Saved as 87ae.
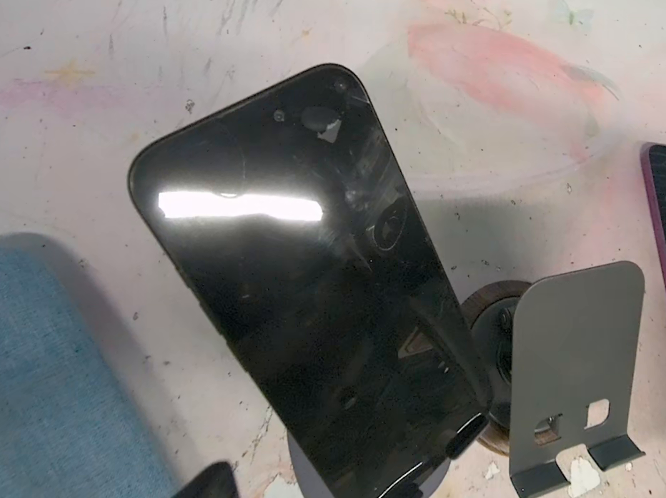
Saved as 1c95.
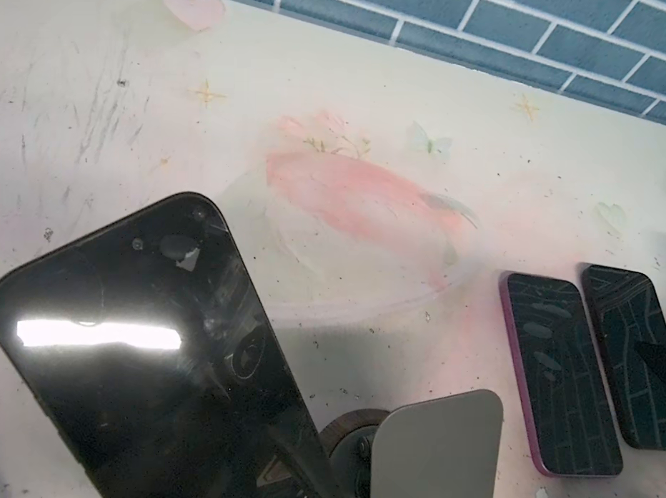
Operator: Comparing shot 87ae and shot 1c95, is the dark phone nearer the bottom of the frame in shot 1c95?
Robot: Yes.
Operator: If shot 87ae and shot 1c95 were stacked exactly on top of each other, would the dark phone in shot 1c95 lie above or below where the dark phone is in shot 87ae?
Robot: Below.
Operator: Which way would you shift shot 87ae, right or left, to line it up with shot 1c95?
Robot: Left.
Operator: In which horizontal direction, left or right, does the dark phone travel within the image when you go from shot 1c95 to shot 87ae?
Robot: Right.
